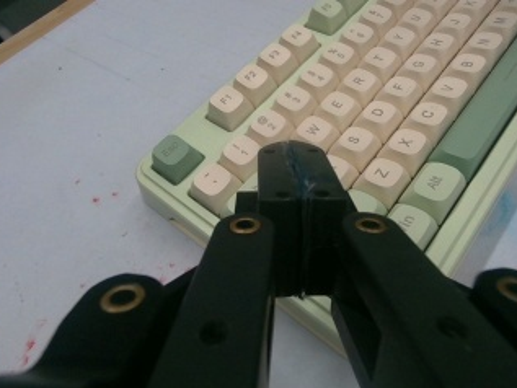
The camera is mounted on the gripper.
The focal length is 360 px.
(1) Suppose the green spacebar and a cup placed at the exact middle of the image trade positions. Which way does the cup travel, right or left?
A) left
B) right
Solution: B)
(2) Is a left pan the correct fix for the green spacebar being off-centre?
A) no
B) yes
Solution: A)
